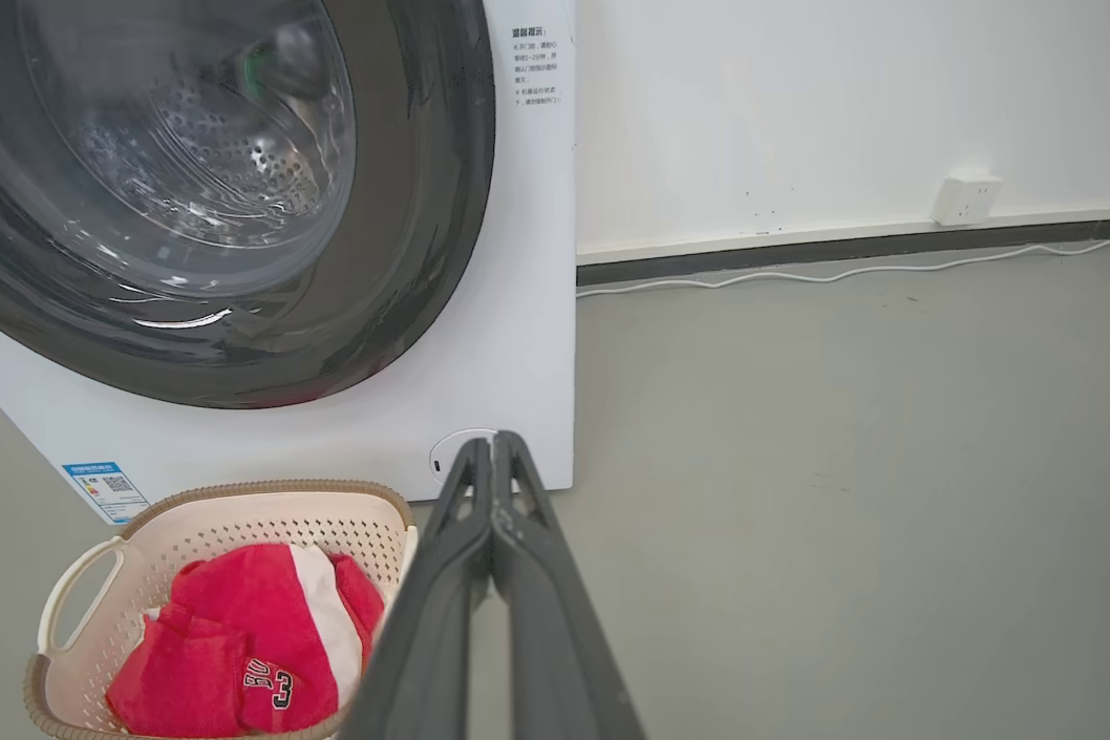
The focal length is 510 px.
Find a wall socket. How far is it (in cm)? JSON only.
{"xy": [964, 197], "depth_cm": 78.0}
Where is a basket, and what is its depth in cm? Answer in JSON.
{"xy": [234, 522], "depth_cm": 49.9}
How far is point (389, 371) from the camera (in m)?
0.474
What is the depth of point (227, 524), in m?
0.499
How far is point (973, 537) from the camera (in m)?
0.485
